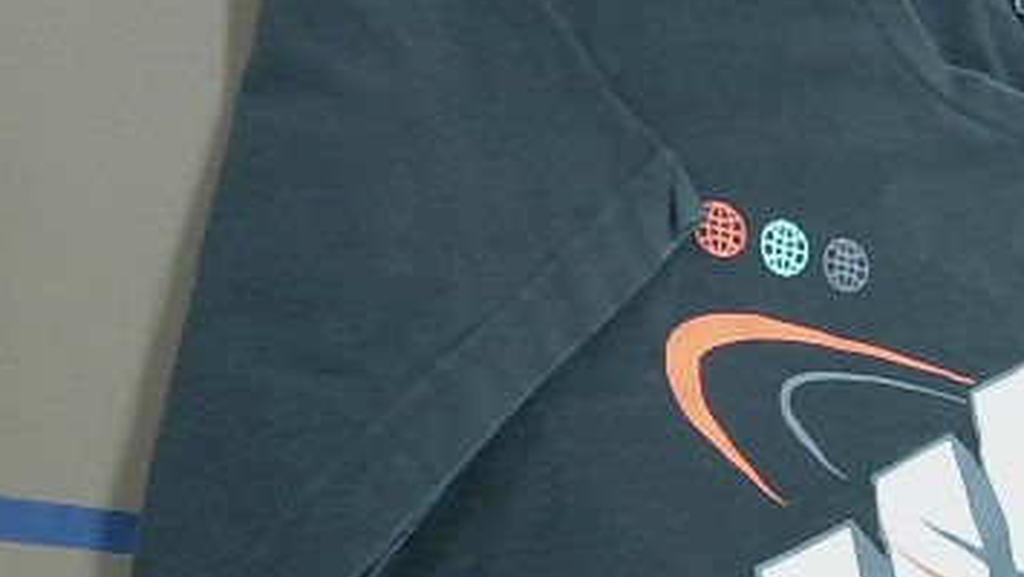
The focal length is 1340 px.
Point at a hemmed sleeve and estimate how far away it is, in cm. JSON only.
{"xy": [439, 200], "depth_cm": 36.7}
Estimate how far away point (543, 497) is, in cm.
37.3
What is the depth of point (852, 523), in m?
0.413
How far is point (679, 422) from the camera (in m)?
0.395
